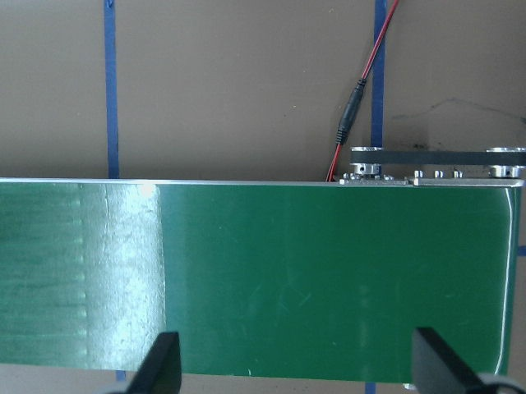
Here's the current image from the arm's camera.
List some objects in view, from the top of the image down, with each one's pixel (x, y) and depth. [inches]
black cable connector: [348, 116], 13.1 in
green conveyor belt: [320, 281], 11.4 in

